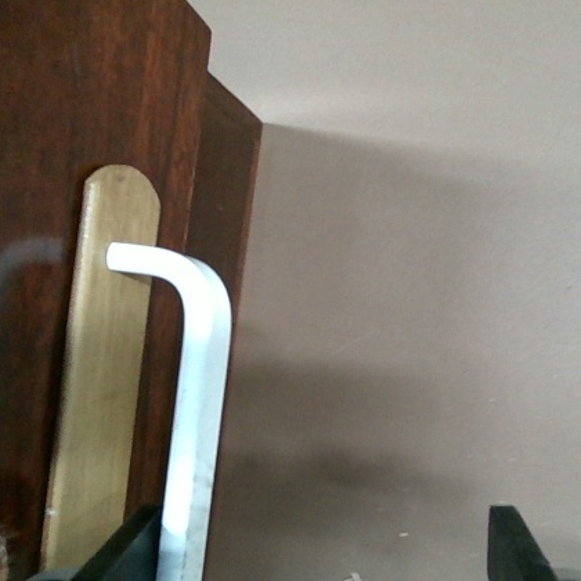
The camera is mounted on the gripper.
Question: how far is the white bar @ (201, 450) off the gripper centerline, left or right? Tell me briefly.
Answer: Probably 31 mm to the left.

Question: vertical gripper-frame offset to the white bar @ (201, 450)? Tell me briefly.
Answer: The white bar @ (201, 450) is 34 mm up.

